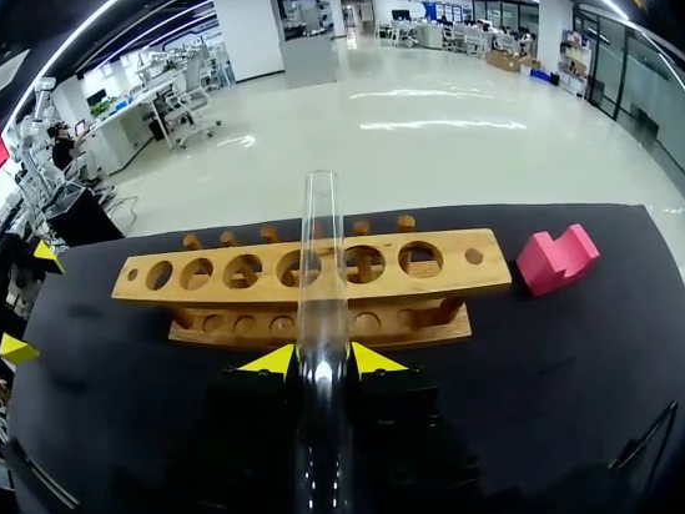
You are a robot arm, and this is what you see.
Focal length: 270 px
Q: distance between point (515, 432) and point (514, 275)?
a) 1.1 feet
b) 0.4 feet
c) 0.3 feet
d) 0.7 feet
b
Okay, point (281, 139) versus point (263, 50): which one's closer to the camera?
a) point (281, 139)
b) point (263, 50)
a
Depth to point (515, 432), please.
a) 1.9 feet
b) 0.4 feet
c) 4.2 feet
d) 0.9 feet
b
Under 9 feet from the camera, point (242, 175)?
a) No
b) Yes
b
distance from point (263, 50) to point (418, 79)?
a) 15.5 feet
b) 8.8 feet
b
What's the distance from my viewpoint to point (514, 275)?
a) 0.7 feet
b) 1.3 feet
a
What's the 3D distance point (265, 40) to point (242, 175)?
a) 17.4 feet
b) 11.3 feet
b
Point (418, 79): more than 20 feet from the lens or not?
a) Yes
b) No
b
